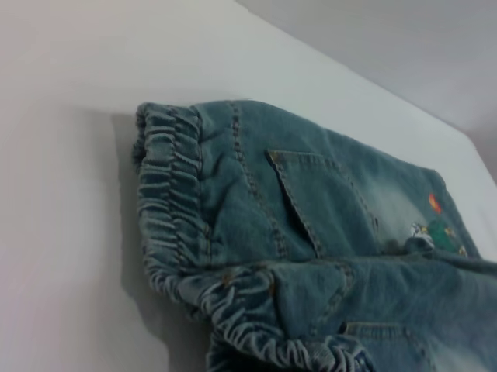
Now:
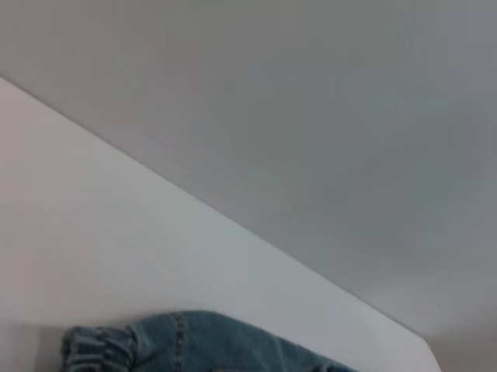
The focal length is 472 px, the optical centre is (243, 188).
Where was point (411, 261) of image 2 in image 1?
[453, 52]
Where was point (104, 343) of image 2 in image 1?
[174, 118]
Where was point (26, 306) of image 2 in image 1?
[99, 97]
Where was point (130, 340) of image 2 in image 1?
[195, 118]
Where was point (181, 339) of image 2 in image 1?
[237, 122]
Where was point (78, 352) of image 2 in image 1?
[152, 124]
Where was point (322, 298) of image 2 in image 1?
[364, 98]
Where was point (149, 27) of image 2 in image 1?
out of view
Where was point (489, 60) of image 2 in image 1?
out of view
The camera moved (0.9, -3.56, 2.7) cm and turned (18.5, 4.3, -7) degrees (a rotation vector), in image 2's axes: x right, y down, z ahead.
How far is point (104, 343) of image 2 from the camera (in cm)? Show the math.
Match in image 1: (174, 118)
Lens distortion: small
With the camera's turn undone = (174, 118) rotated by (-18.5, -4.3, 7) degrees = (137, 261)
Parallax in y = 261 − 343 = -82 px
Pixels from centre = 261 − 188 = 73 px
Depth = (focal length × move down − pixels from centre × move ahead) ÷ parallax = (472 × (-3.56) − 73 × 2.7) ÷ (-82) = (-1680.32 − 197.1) ÷ (-82) = -1877.42 ÷ (-82) = 22.9 cm
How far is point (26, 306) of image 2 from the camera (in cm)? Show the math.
Match in image 1: (99, 97)
Lens distortion: small
With the camera's turn undone = (99, 97) rotated by (-18.5, -4.3, 7) degrees = (65, 231)
Parallax in y = 231 − 306 = -75 px
Pixels from centre = 231 − 188 = 43 px
Depth = (focal length × move down − pixels from centre × move ahead) ÷ parallax = (472 × (-3.56) − 43 × 2.7) ÷ (-75) = (-1680.32 − 116.1) ÷ (-75) = -1796.42 ÷ (-75) = 24.0 cm
